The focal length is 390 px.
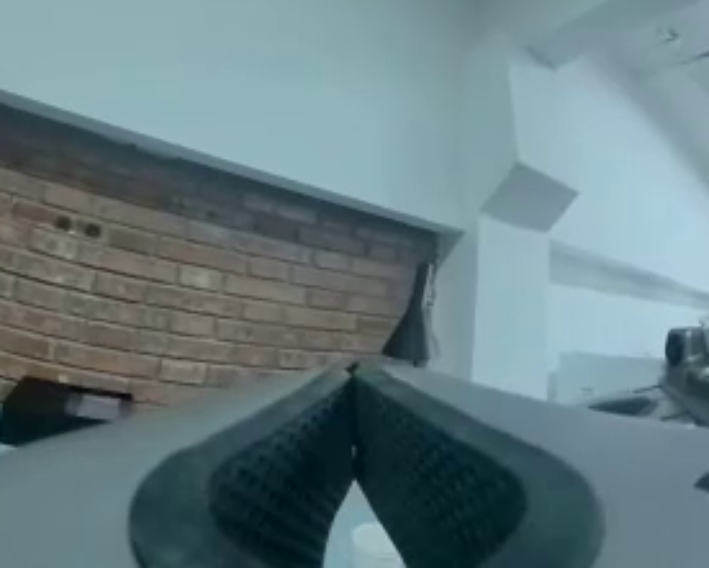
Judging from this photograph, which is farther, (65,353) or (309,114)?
(309,114)

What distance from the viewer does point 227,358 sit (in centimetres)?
100.5

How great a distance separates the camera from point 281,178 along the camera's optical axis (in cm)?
94.4

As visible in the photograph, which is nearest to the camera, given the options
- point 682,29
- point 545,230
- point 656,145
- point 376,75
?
point 376,75

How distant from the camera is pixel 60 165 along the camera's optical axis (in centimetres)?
76.3

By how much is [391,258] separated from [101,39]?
3.445 ft

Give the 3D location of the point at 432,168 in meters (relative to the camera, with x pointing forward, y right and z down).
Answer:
(1.214, 0.262, -0.373)

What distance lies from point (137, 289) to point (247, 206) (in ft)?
1.18

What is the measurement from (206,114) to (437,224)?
0.78 meters

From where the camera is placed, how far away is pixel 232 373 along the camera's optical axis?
1013 mm

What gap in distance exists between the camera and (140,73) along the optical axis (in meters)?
0.73

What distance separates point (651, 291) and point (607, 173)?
1168 mm

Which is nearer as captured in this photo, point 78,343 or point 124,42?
point 124,42

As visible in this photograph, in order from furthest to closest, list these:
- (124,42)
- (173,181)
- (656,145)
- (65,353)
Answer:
(656,145) > (173,181) > (65,353) > (124,42)

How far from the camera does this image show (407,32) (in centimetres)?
116.8

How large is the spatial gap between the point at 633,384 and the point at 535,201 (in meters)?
0.82

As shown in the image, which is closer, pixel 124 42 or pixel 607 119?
pixel 124 42

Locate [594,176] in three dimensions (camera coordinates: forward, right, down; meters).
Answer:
(1.810, 1.286, -0.516)

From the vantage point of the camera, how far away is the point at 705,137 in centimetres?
305.7

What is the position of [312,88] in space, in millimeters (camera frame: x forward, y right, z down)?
(973, -119, -539)

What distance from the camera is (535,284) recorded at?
4.522 ft

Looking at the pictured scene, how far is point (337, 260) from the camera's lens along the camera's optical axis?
1.18 meters

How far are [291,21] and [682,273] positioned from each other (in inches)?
130.21
